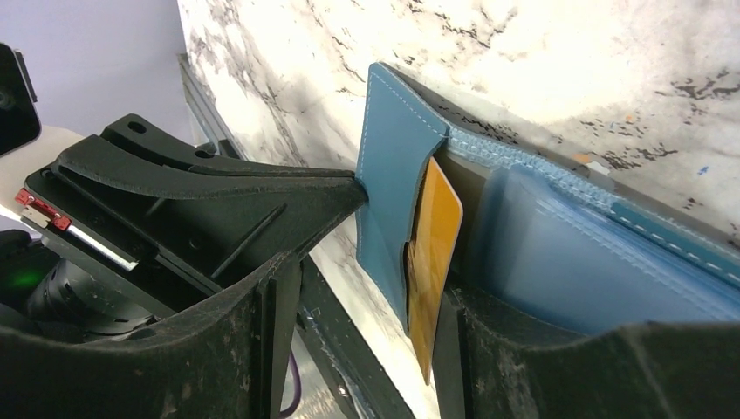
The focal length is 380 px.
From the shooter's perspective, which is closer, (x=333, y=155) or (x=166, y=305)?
(x=166, y=305)

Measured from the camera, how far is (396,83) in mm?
130

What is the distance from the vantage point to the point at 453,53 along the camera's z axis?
0.111m

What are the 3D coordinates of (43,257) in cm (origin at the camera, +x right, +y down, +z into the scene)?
(-20.2, 2.8, 23.0)

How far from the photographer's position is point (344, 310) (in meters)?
0.261

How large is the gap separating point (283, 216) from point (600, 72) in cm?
13.2

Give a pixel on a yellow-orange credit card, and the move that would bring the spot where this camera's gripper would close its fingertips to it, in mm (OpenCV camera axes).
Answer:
[435, 252], offset (24, -7, -36)

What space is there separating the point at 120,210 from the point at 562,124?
0.166 meters

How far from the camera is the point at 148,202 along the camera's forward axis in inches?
6.46

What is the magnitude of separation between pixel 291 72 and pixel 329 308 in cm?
16.8

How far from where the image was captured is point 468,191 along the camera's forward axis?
0.358ft

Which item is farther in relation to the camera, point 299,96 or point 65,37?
point 65,37

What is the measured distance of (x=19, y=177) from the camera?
0.152 metres

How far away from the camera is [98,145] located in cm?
15.7

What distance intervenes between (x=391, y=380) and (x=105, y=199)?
0.571 feet

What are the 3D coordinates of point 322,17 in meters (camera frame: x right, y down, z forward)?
(-0.022, -0.086, 0.168)

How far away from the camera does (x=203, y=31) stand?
36.0 centimetres

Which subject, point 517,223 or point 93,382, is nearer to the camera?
point 93,382
